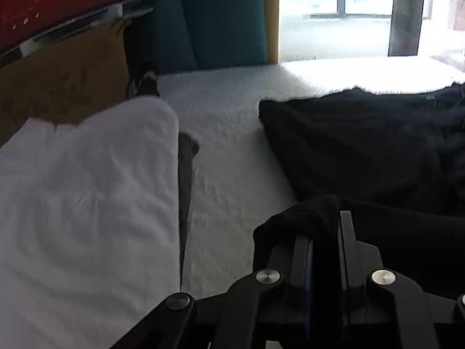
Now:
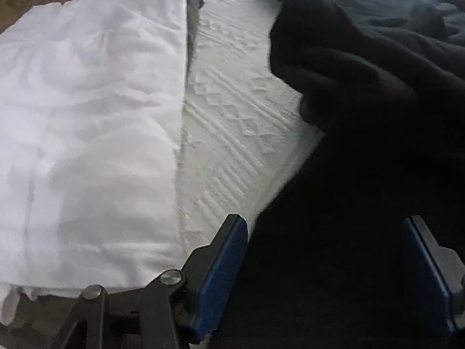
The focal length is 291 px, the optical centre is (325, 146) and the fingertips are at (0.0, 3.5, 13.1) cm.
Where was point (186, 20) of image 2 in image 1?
[177, 188]
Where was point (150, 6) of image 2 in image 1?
[141, 162]
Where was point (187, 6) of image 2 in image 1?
[179, 164]
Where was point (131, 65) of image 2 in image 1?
[123, 255]
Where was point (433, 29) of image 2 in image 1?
[444, 197]
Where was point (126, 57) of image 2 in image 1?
[118, 242]
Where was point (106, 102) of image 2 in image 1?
[103, 299]
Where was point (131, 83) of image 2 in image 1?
[125, 281]
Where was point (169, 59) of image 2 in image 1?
[162, 251]
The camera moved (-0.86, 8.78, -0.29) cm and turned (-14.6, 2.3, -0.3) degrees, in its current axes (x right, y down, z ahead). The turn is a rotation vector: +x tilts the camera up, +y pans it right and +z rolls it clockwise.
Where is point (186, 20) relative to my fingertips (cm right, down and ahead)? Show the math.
Match in image 1: (177, 188)
Lens distortion: too large to triangulate
Estimated depth ≈ 21.5 cm
Right of the camera ≈ -12.1 cm
Down from the camera ≈ -11.0 cm
From the fingertips = (right, down, depth) - fingertips = (-12.1, -11.0, 21.5) - (0.0, 3.5, 13.1) = (-12.1, -14.5, 8.4) cm
Between the fingers? no
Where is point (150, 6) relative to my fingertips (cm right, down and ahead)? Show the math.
Match in image 1: (141, 162)
Lens distortion: too large to triangulate
Estimated depth ≈ 21.4 cm
Right of the camera ≈ -16.6 cm
Down from the camera ≈ -13.1 cm
From the fingertips = (right, down, depth) - fingertips = (-16.6, -13.1, 21.4) - (0.0, 3.5, 13.1) = (-16.6, -16.6, 8.3) cm
Between the fingers? no
